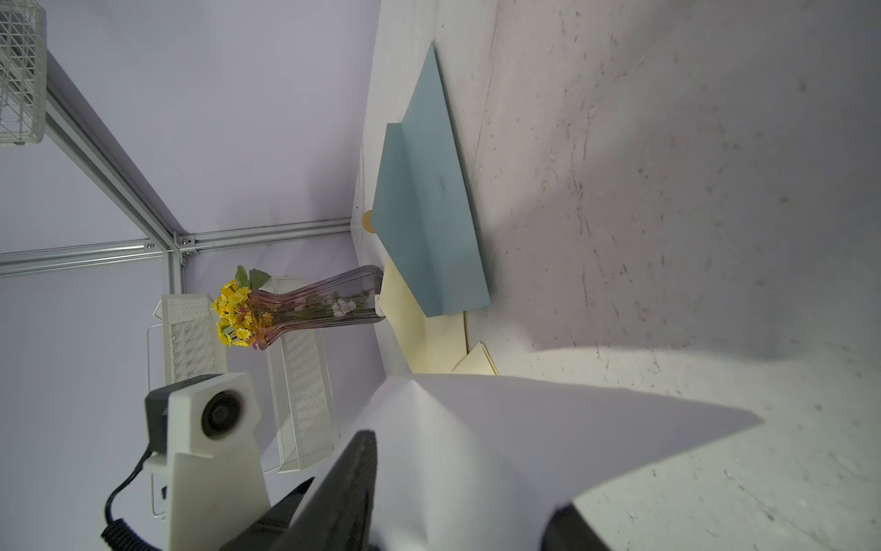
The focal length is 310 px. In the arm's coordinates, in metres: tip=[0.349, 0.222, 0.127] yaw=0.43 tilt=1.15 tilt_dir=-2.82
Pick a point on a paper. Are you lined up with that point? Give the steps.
Paper: at (429, 337)
Spot straight below the gripper: (667, 353)
Error right in the image ≈ -0.255 m
Error up in the image ≈ -0.139 m, after correcting for the viewing angle (in raw pixels, the point is above the landing spot)
Image right, in the arm's axes = (cos(yaw), sin(yaw)) = (cos(0.43), sin(0.43)) = (0.909, 0.417)
Image up, in the arm's axes = (-sin(yaw), cos(yaw)) = (-0.417, 0.909)
Move = error right × image right + error up × image up = -0.255 × (0.909, 0.417) + (-0.139) × (-0.417, 0.909) = (-0.174, -0.233) m
New position = tip + move = (0.349, 0.222) + (-0.174, -0.233) = (0.175, -0.011) m
Length of the move = √((-0.174)² + (-0.233)²) = 0.291 m
Lined up (within 0.02 m)? 0.291 ≥ 0.02, so no
